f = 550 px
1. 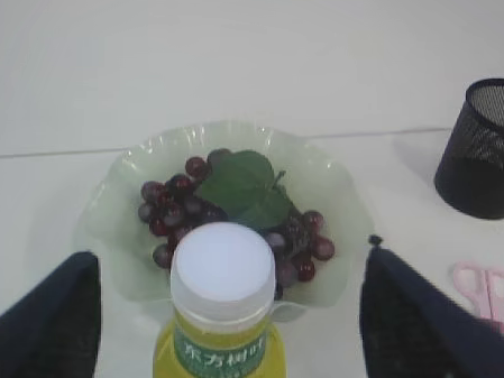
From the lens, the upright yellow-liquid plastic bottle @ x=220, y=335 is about 21.2 centimetres away.
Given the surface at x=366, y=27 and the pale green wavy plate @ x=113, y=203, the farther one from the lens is the surface at x=366, y=27.
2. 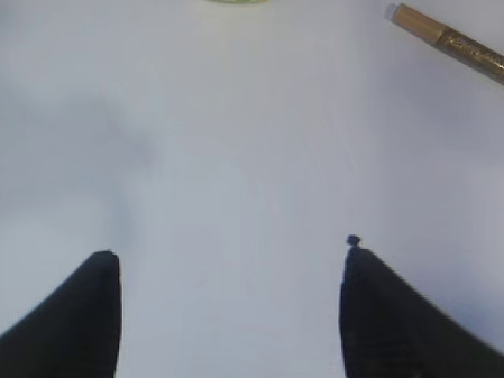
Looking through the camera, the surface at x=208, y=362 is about 34.6 centimetres away.
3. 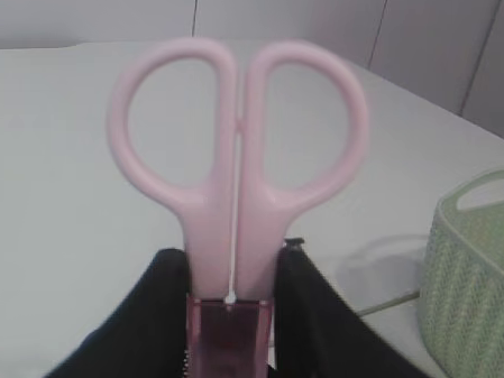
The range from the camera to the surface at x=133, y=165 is 11.2 centimetres.
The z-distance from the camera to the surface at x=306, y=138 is 60.7 centimetres.
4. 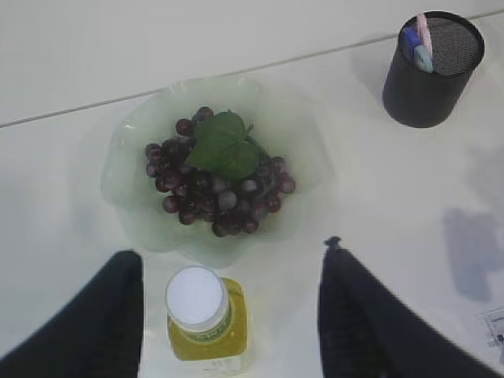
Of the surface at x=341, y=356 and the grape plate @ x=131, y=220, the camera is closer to the surface at x=341, y=356.
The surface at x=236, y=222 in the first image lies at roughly 42.7 centimetres from the camera.
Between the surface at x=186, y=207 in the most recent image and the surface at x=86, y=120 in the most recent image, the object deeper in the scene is the surface at x=86, y=120 in the most recent image.
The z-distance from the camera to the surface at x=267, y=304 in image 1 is 21.2 centimetres.
